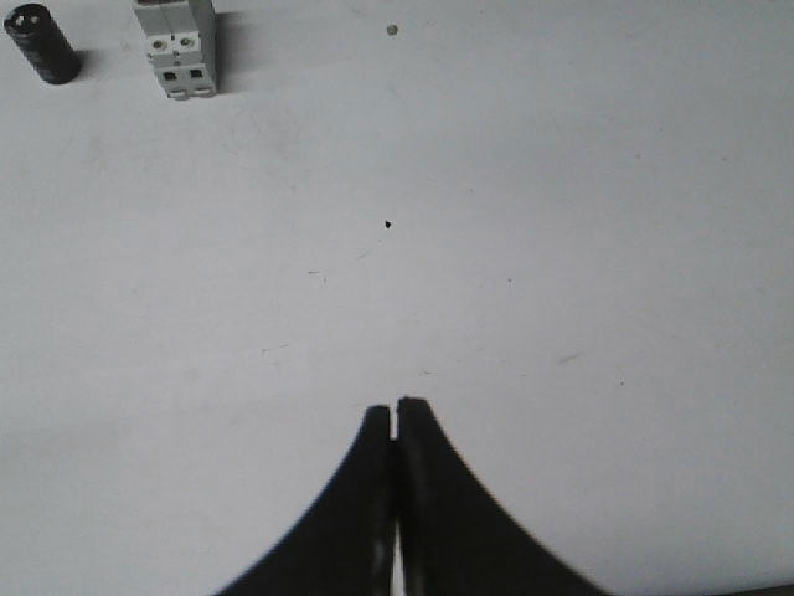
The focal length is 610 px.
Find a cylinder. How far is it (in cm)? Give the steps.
Position in the image: (31, 27)
Edges: (27, 56), (60, 31)
Apparent span = √((60 − 27)² + (56 − 31)²) = 41 px
Actual span ≈ 2.8 cm
Distance = focal length × actual span / apparent span = 610 × 2.8 / 41 = 41.7 cm
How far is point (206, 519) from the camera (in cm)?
32.1
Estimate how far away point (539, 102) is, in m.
0.44
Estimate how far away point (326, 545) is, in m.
0.07
